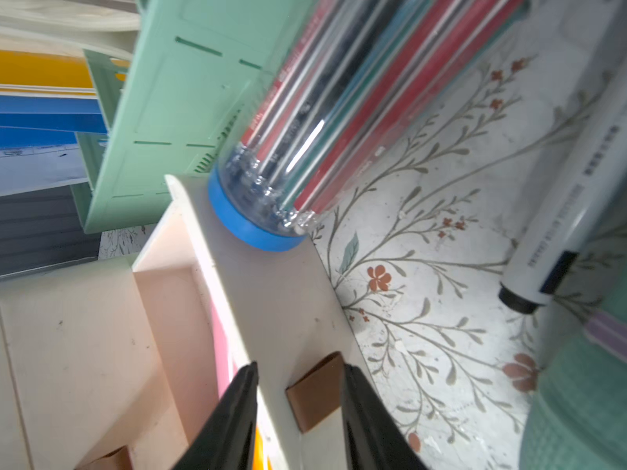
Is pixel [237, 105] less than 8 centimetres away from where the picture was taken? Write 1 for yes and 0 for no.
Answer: 0
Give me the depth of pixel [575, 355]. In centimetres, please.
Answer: Around 8.9 centimetres
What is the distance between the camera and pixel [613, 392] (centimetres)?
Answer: Around 7.9 centimetres
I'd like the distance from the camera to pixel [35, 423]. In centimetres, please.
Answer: Around 15.1 centimetres
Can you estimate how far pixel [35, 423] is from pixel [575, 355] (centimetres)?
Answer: Around 26.7 centimetres
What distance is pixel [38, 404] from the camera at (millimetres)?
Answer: Around 155 millimetres
